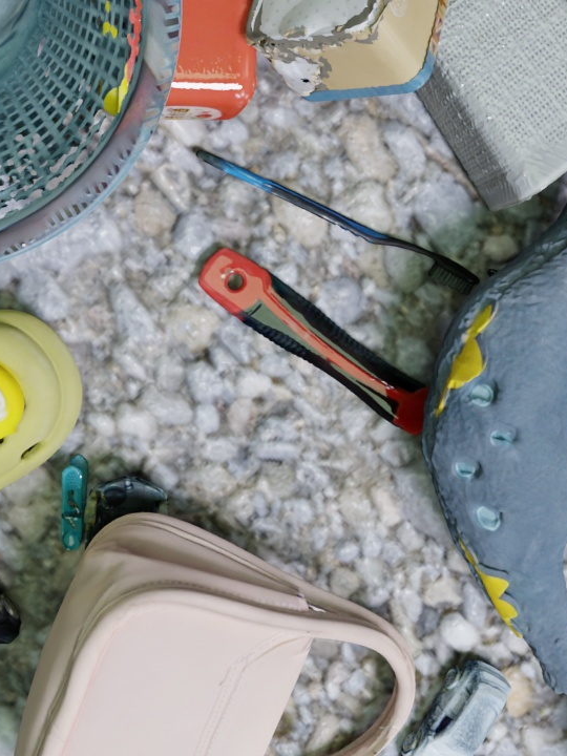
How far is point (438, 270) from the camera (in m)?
0.582
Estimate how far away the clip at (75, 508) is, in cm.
57.7
